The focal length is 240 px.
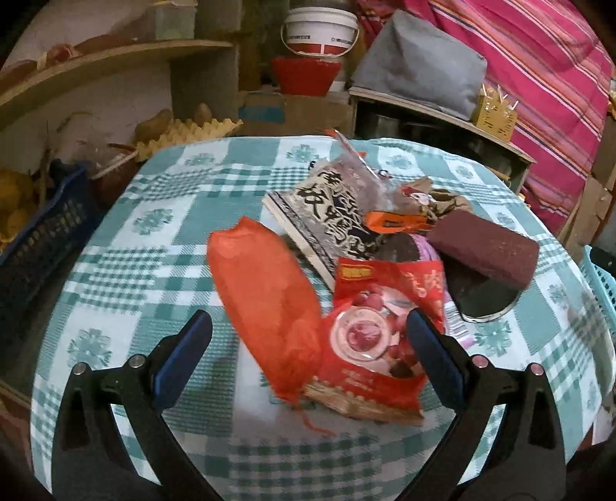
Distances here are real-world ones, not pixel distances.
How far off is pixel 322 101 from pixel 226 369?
67.1 centimetres

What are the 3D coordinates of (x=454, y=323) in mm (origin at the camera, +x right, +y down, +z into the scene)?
(106, 57, 141)

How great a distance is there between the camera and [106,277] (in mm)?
153

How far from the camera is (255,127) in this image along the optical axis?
67.0 centimetres

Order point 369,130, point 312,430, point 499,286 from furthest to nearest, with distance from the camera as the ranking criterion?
point 369,130 > point 499,286 > point 312,430

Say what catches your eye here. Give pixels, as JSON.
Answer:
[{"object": "red snack packet", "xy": [379, 347]}, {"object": "orange mesh pouch", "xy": [266, 304]}]

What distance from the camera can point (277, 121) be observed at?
0.647 metres

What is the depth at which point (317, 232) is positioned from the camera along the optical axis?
0.538 ft

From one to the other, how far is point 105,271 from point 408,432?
263mm

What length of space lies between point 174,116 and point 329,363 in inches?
35.20

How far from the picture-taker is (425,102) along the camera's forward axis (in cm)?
67.7

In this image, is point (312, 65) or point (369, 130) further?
point (369, 130)

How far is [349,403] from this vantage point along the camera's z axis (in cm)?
10.3

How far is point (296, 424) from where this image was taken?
100mm

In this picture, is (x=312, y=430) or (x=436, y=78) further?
(x=436, y=78)

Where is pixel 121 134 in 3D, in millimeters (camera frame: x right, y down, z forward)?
(-529, -314, 460)

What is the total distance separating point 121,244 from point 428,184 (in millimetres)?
308

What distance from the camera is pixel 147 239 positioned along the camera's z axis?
19.1 centimetres
